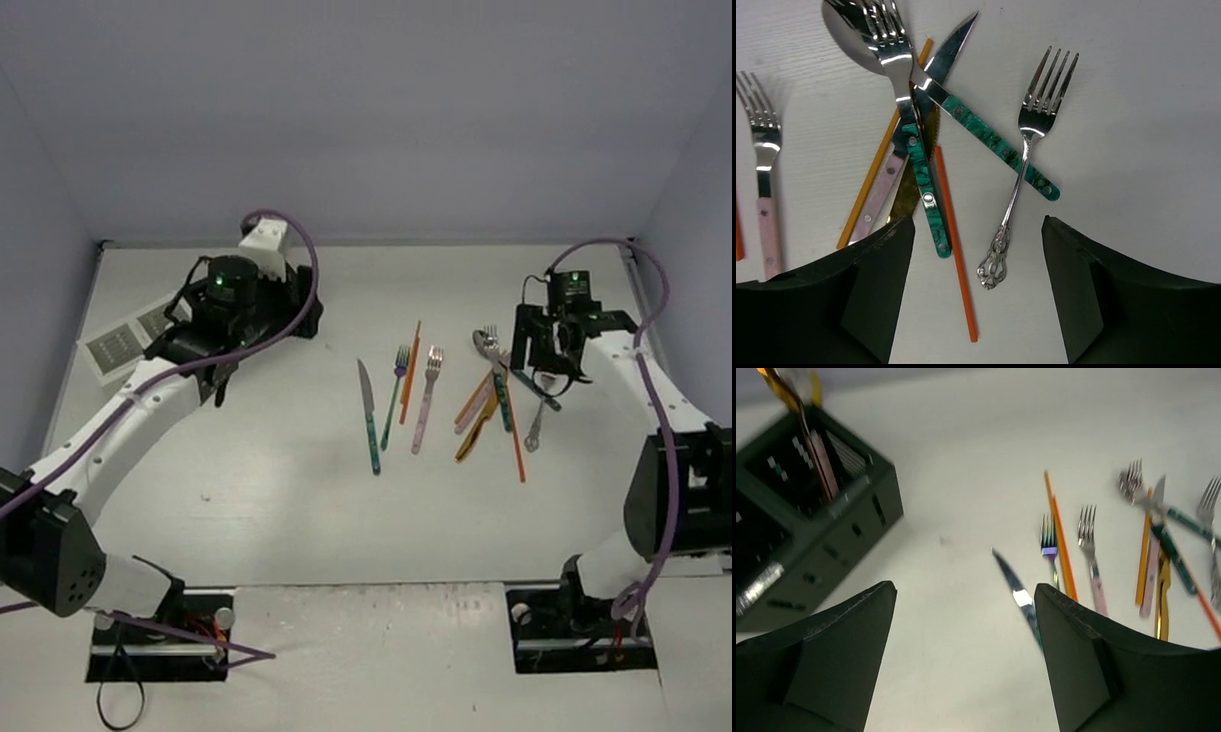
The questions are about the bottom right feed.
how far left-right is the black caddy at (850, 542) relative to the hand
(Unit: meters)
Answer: 0.121m left.
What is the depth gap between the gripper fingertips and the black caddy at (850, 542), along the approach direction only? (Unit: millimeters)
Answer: 114mm.
